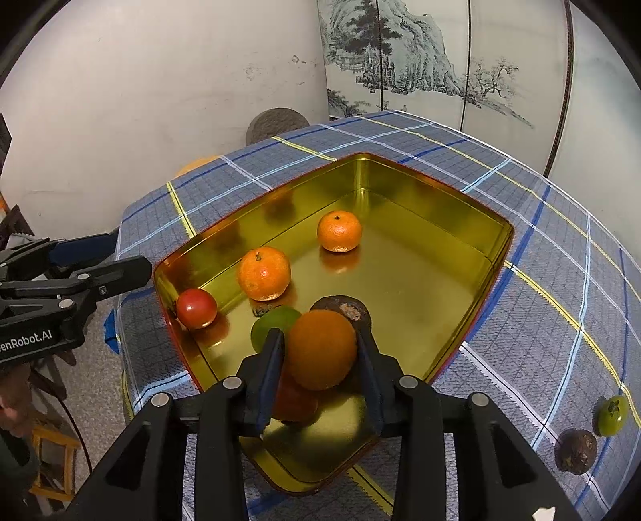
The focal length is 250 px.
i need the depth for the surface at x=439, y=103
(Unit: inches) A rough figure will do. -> Roughly 33 in from the viewpoint.
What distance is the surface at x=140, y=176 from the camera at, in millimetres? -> Somewhere near 1132 mm.
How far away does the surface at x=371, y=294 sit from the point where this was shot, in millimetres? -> 182 mm, roughly.
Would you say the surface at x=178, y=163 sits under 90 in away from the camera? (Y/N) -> Y
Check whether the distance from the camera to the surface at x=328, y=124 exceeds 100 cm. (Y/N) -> N
